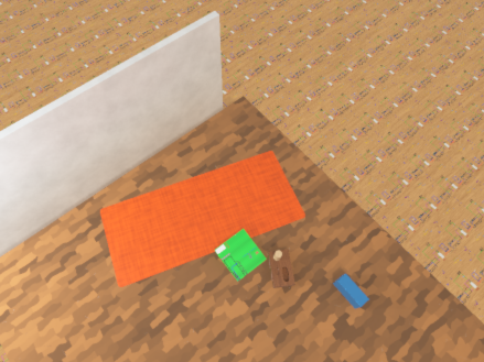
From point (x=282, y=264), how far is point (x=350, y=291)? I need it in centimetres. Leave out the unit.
16.4
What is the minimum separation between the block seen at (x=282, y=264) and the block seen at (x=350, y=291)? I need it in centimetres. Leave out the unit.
9.6
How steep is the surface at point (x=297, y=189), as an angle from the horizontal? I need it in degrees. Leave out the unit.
1
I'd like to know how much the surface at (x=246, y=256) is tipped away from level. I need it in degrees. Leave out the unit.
10
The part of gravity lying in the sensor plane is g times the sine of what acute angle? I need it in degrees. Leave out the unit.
26
